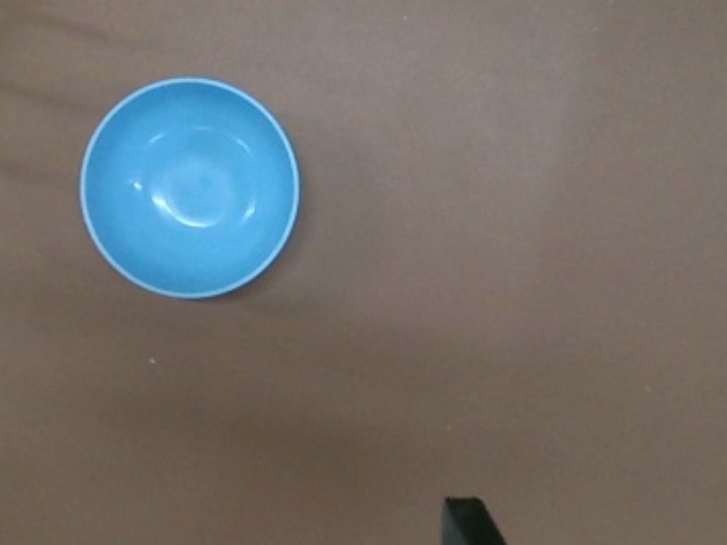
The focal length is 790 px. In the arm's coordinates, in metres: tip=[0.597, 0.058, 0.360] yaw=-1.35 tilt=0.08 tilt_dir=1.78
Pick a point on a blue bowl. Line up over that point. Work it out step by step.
Blue bowl: pixel (190, 188)
Spot straight below the gripper: (290, 263)
Error right in the picture: about -0.064 m
Error up in the picture: about 0.052 m
Picture right, in the arm's axes = (cos(yaw), sin(yaw)) = (cos(-1.35), sin(-1.35)) = (0.219, -0.976)
Picture up, in the arm's axes = (-sin(yaw), cos(yaw)) = (0.976, 0.219)
Move = error right * picture right + error up * picture up = -0.064 * (0.219, -0.976) + 0.052 * (0.976, 0.219) = (0.037, 0.074) m
Target = tip + move = (0.597, 0.058) + (0.037, 0.074) = (0.634, 0.132) m
Distance to move = sqrt(0.037^2 + 0.074^2) = 0.083 m
Lined up before moving (within 0.02 m)? 0.083 >= 0.02, so no
